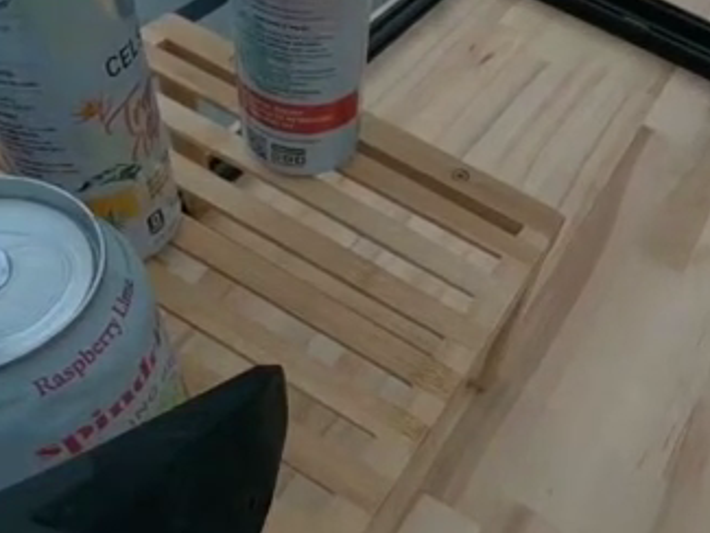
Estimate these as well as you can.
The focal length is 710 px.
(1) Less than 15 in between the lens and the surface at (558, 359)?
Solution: nope
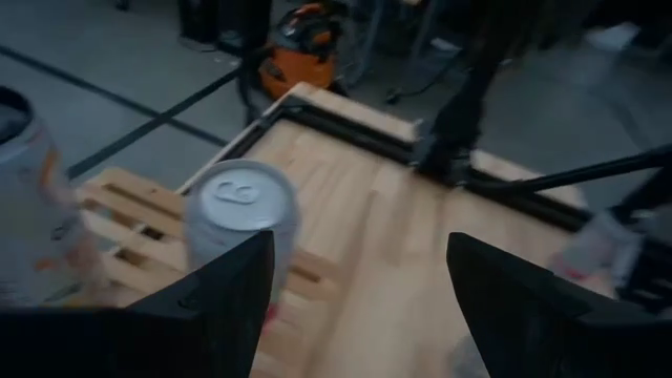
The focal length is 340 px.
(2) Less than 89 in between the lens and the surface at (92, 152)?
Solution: yep
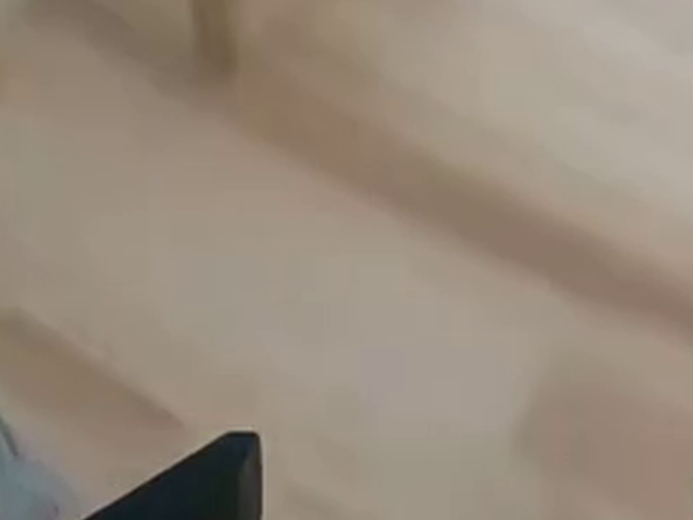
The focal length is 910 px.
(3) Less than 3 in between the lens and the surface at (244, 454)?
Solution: nope
